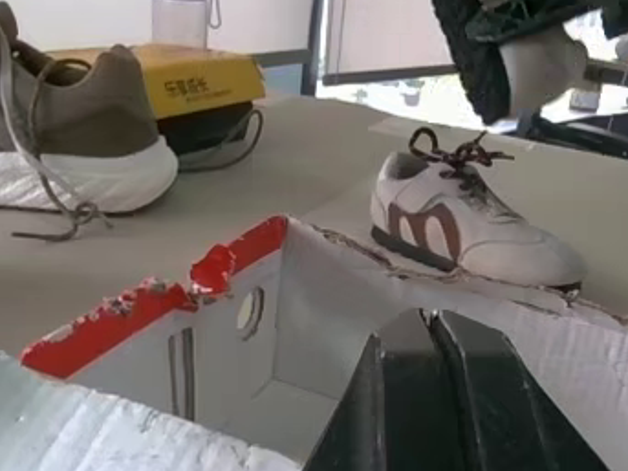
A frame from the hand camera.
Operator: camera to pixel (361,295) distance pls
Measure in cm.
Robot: around 26.1 cm
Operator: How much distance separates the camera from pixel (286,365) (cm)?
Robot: around 27.6 cm
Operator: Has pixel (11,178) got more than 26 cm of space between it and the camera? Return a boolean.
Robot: true
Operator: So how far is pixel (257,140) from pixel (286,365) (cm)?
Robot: around 44.5 cm
